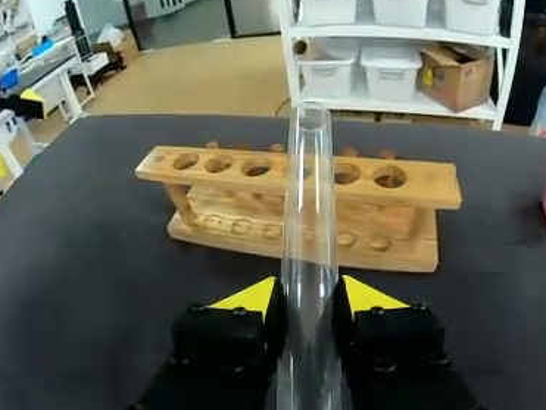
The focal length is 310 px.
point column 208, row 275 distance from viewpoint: 0.3 m
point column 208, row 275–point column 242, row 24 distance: 3.6 m
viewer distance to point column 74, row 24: 2.7 m
